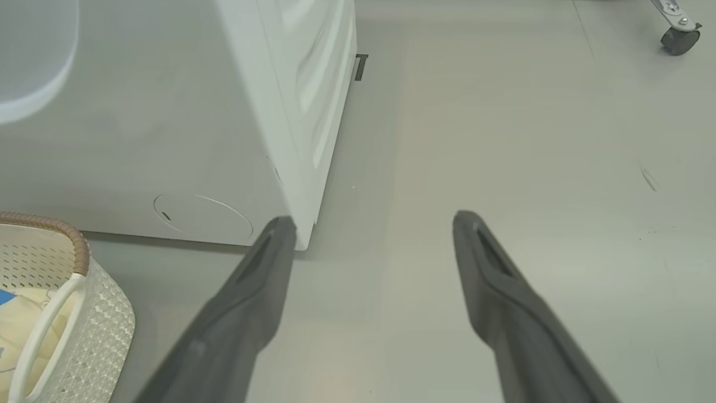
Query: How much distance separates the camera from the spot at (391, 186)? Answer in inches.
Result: 21.9 in
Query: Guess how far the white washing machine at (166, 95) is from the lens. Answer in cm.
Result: 29.2 cm
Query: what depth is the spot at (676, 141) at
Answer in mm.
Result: 565 mm
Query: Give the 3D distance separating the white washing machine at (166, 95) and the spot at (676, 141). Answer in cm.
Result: 67.0 cm
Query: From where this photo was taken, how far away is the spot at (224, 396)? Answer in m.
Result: 0.068 m
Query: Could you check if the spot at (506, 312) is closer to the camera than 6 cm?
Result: no
